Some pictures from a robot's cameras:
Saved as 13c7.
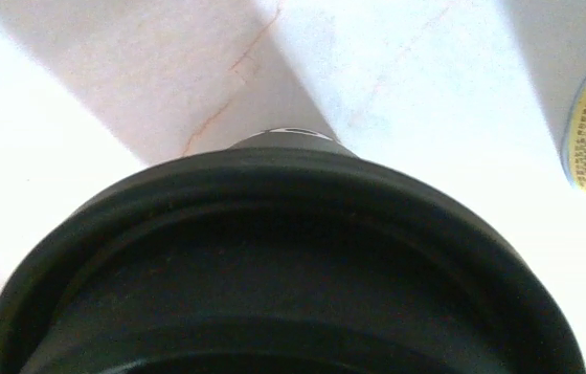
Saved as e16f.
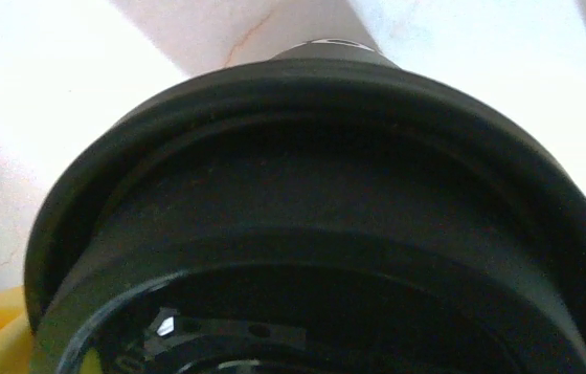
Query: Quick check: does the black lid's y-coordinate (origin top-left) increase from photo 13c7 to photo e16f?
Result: no
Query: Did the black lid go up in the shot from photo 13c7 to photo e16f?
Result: yes
